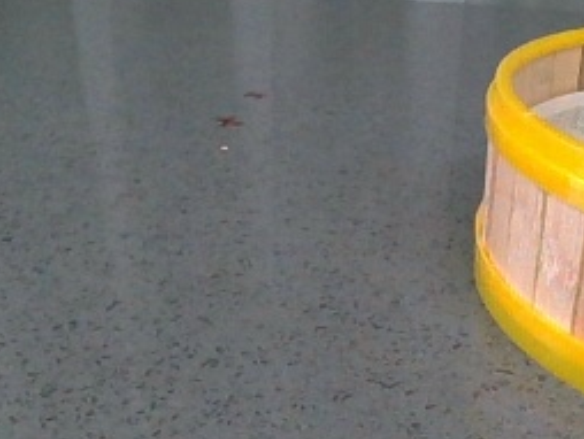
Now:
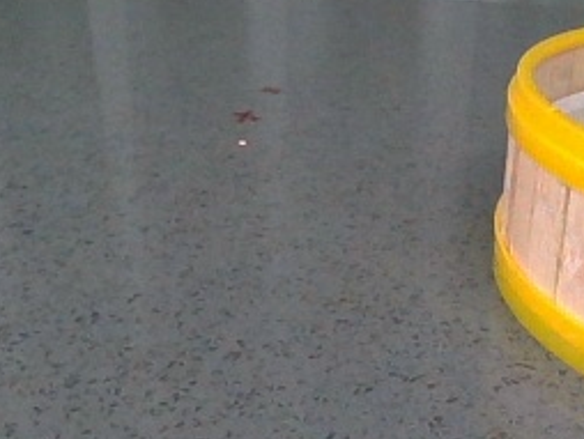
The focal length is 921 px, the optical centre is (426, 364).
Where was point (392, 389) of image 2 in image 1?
[370, 396]
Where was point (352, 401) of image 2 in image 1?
[330, 408]
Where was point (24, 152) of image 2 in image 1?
[5, 159]
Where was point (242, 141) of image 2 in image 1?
[225, 146]
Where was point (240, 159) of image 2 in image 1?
[222, 165]
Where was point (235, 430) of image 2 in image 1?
out of view
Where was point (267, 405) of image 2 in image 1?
[245, 413]
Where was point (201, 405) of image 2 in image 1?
[178, 413]
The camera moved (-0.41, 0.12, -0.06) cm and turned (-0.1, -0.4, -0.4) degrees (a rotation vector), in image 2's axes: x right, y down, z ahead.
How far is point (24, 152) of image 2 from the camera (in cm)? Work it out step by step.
Same point in image 1: (5, 159)
Lens distortion: small
Without the rotation = (5, 159) rotated by (0.1, 0.4, 0.4) degrees = (14, 155)
Disparity in x = 14 - 24 = -10 px
Pixels from centre = 14 - 426 = -412 px
Depth = (focal length × move right - pixels from centre × move ahead) / disparity = (921 × (-0.41) - (-412) × (-0.06)) / (-10) = (-377.61 - 24.72) / (-10) = -402.33 / (-10) = 40.2 cm
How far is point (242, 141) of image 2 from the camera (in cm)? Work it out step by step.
Same point in image 1: (225, 146)
Lens distortion: small
Without the rotation = (225, 146) rotated by (0.1, 0.4, 0.4) degrees = (233, 143)
Disparity in x = 233 - 242 = -9 px, too small to triangulate
Estimated depth ≈ 43.3 cm
